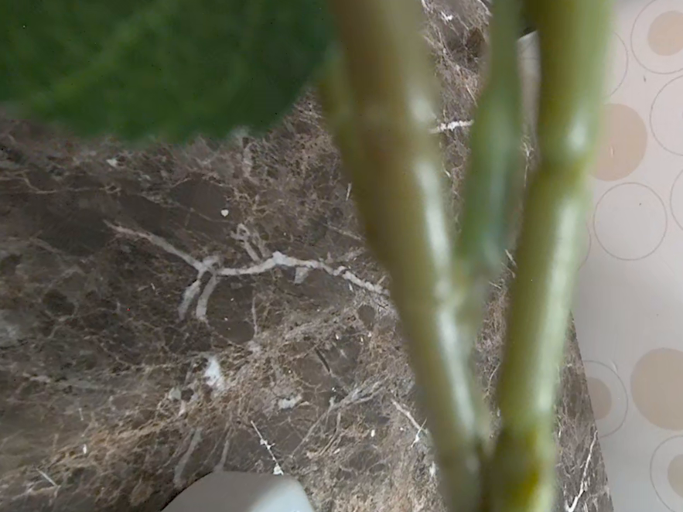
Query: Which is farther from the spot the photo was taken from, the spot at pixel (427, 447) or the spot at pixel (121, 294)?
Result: The spot at pixel (427, 447).
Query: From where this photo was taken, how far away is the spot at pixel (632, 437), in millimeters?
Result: 657 mm.
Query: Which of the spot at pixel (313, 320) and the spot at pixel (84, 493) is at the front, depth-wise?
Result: The spot at pixel (84, 493).
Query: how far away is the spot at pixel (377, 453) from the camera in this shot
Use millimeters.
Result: 344 mm.
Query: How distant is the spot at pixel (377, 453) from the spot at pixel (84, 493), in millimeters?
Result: 163 mm.
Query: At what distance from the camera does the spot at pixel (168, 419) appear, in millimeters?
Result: 261 mm.
